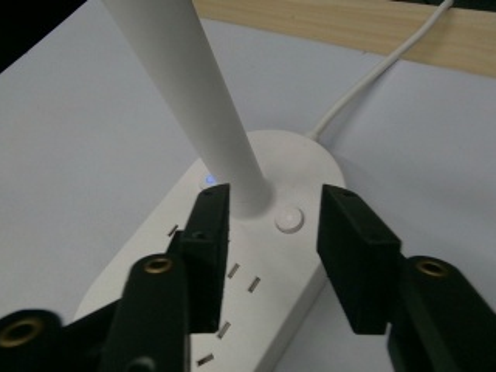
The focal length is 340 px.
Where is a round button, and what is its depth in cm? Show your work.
Pixel: (289, 219)
Opposite edges: (275, 220), (303, 220)
Size in the image = 303 - 275 = 28 px
Actual size ~ 1.4 cm
Depth = focal length * actual size / size in the image = 340 * 1.4 / 28 = 17.0 cm
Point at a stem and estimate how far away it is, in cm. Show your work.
Pixel: (223, 146)
Opposite edges: (173, 112), (224, 80)
Size in the image = sqrt((224 - 173)**2 + (112 - 80)**2) = 60 px
Actual size ~ 2.1 cm
Depth = focal length * actual size / size in the image = 340 * 2.1 / 60 = 11.9 cm
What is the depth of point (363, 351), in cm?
15.8
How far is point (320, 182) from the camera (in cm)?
17.8
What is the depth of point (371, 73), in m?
0.240
